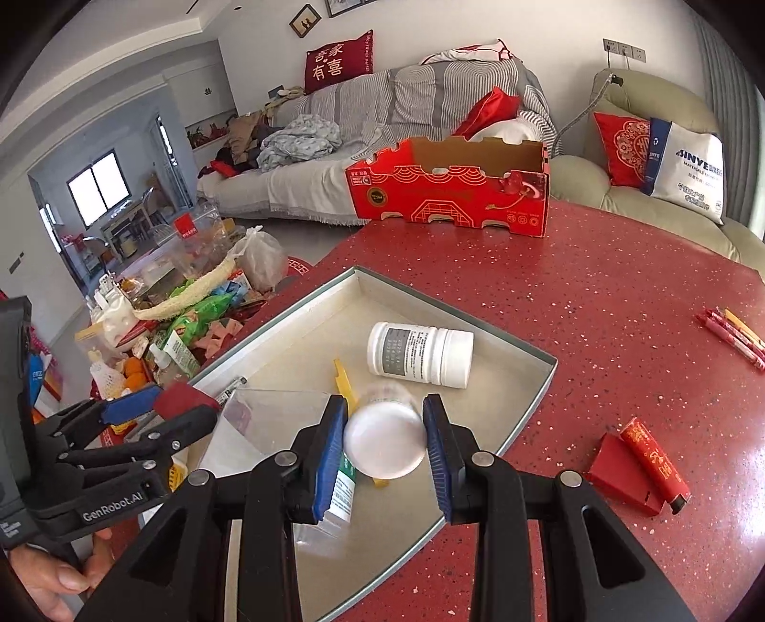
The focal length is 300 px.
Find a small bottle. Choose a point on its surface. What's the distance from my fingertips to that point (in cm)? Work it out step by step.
Where the fingertips would meet: pixel (388, 409), depth ≈ 12.9 cm
Small bottle: pixel (431, 355), depth ≈ 18.7 cm
Ahead = object depth - fingertip depth = 18.7 - 12.9 = 5.8 cm
Right of the fingertips ≈ 2.8 cm
Down from the fingertips ≈ -1.9 cm
Distance = sqrt(ahead^2 + right^2 + down^2) = sqrt(5.8^2 + 2.8^2 + (-1.9)^2) = 6.7 cm
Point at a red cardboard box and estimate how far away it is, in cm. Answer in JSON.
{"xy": [487, 182], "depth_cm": 32.0}
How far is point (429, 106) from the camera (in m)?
1.28
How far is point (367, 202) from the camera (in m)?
0.43
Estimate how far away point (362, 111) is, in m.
1.51
